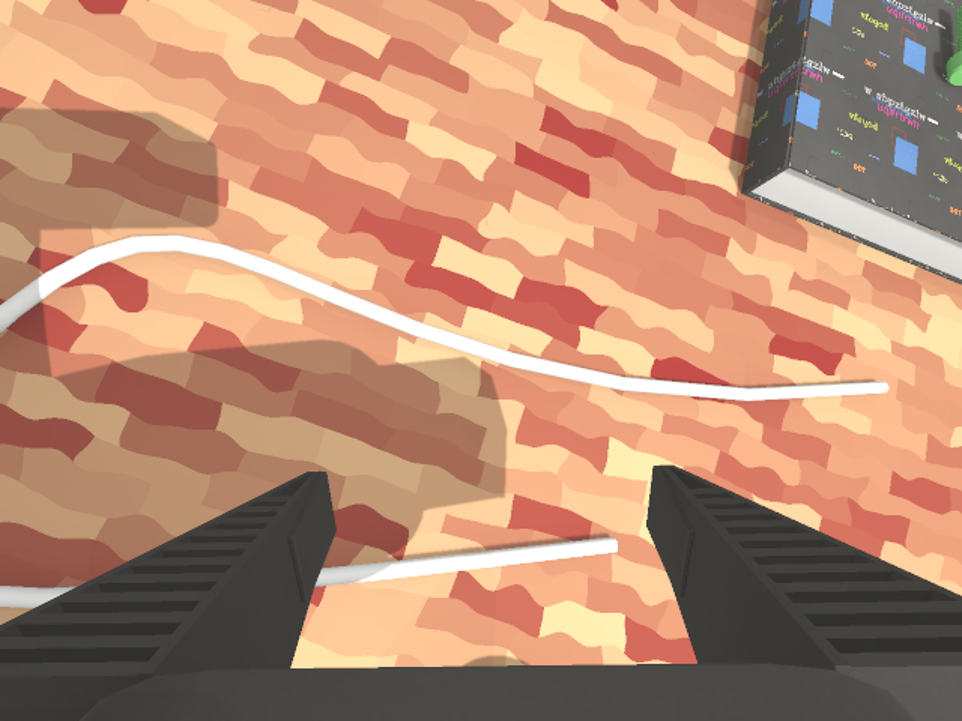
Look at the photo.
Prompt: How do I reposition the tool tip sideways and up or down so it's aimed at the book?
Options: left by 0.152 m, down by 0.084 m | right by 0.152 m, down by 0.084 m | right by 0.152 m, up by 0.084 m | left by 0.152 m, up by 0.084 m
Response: right by 0.152 m, up by 0.084 m

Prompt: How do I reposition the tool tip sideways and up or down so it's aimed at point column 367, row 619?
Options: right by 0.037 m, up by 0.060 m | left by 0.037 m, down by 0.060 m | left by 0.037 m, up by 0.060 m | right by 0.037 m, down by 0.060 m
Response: left by 0.037 m, down by 0.060 m

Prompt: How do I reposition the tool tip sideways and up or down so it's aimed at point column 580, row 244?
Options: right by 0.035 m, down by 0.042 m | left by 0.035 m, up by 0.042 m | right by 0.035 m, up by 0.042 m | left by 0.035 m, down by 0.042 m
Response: right by 0.035 m, up by 0.042 m

